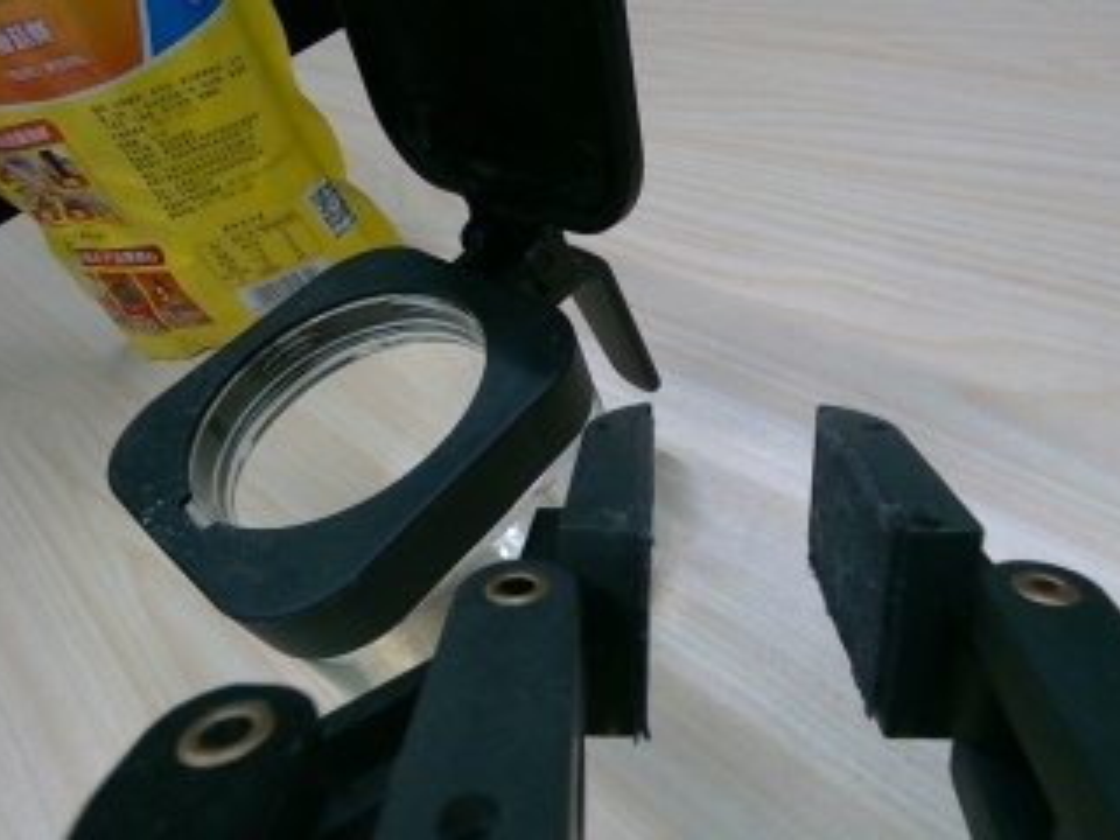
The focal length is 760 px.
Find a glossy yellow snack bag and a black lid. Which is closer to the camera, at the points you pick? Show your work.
Glossy yellow snack bag: at (120, 110), depth ≈ 22.8 cm
Black lid: at (495, 75), depth ≈ 13.2 cm
Depths: 13.2 < 22.8
Closer to the camera: black lid
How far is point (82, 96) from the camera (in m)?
0.222
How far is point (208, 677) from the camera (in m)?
0.202
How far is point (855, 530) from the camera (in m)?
0.086
